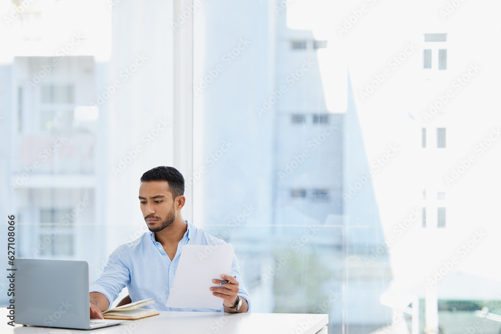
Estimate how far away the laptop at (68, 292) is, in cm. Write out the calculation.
Endpoints: (14, 316), (125, 321)
True size ≈ 29.8 cm
Size in the image = √((125 - 14)² + (321 - 316)²) = 111 px
Focal length ≈ 1960 px
Depth = focal length · true size / size in the image = 1960 · 29.8 / 111 = 526.2 cm
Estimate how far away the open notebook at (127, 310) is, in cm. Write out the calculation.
Endpoints: (102, 314), (154, 302)
True size ≈ 14.6 cm
Size in the image = √((154 - 102)² + (314 - 302)²) = 53 px
Depth = focal length · true size / size in the image = 1960 · 14.6 / 53 = 539.9 cm
